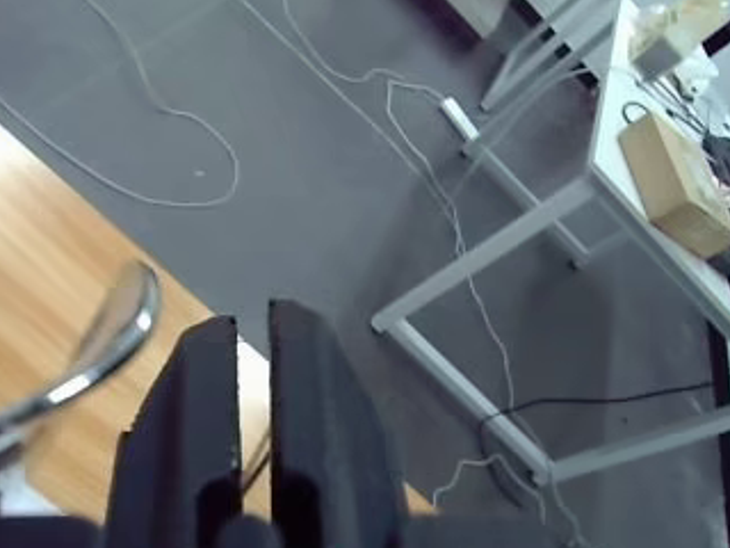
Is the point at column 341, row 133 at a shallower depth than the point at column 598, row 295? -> yep
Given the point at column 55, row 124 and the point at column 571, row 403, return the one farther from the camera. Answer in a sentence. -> Between the point at column 55, row 124 and the point at column 571, row 403, the object deeper in the scene is the point at column 571, row 403.
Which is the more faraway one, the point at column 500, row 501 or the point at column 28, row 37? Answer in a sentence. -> Out of the point at column 500, row 501 and the point at column 28, row 37, the one further from the camera is the point at column 500, row 501.
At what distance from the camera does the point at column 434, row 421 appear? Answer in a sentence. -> Measured from the camera, the point at column 434, row 421 is 1.95 m away.
